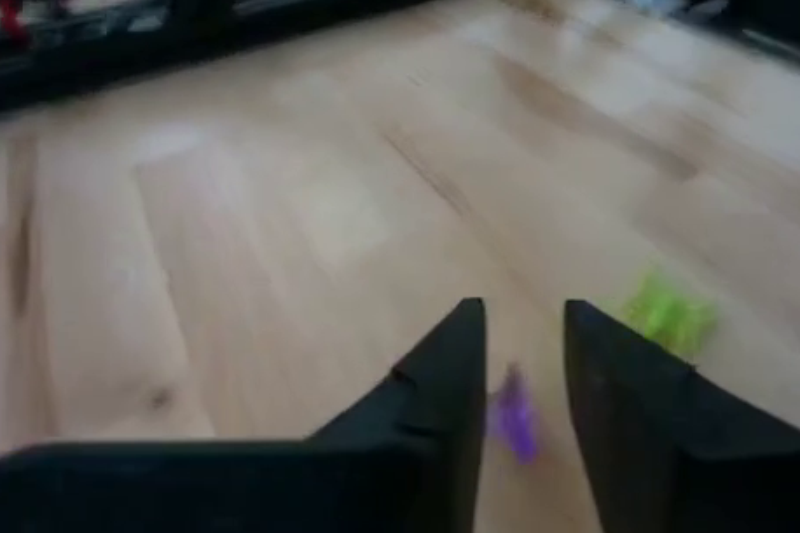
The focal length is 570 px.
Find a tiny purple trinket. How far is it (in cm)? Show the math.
Position in the image: (510, 406)
Opposite edges: (503, 380), (520, 460)
Size in the image = √((520 − 503)² + (460 − 380)²) = 82 px
Physical size ≈ 1.9 cm
Depth = focal length × physical size ÷ size in the image = 570 × 1.9 ÷ 82 = 13.2 cm
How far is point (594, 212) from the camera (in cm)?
19.2
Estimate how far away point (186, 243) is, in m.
0.189
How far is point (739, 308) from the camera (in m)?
0.157
